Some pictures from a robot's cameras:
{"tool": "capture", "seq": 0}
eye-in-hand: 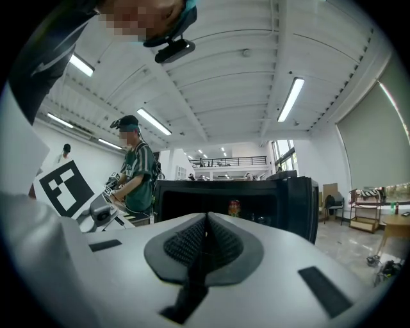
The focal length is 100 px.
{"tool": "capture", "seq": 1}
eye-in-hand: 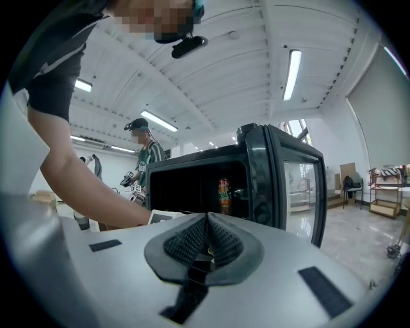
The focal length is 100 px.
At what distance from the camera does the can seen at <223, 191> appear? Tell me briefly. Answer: The depth is 1.2 feet.
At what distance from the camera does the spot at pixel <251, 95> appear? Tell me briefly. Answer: Its depth is about 6.7 feet.
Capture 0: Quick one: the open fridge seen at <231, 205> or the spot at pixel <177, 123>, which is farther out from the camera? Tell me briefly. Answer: The more distant is the spot at pixel <177, 123>.
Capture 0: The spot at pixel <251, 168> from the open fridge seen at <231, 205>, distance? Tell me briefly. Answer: Around 16.7 feet, point to point.
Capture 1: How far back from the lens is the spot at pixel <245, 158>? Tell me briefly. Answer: Roughly 0.6 feet.
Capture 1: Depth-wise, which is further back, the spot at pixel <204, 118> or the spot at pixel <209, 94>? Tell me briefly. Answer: Probably the spot at pixel <204, 118>.
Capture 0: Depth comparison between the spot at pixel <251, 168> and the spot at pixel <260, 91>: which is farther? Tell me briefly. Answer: Looks like the spot at pixel <251, 168>.
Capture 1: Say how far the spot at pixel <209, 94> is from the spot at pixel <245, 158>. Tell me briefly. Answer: Estimated: 8.2 feet.
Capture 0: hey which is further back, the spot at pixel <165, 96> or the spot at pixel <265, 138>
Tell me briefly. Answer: It's the spot at pixel <265, 138>.
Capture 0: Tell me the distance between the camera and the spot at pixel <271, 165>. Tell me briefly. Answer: The camera is 15.1 feet from the spot at pixel <271, 165>.
